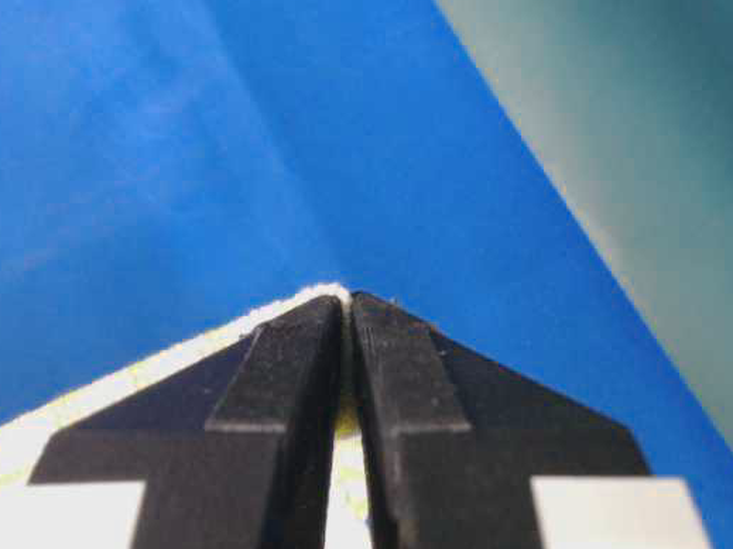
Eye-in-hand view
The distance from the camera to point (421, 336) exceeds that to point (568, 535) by 50 millimeters.
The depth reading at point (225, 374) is 104 millimeters.
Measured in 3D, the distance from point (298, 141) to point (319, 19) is 52 millimeters.
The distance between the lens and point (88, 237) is 315 millimeters.
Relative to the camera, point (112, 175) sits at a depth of 324 millimeters.
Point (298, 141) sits 330 millimeters from the camera.
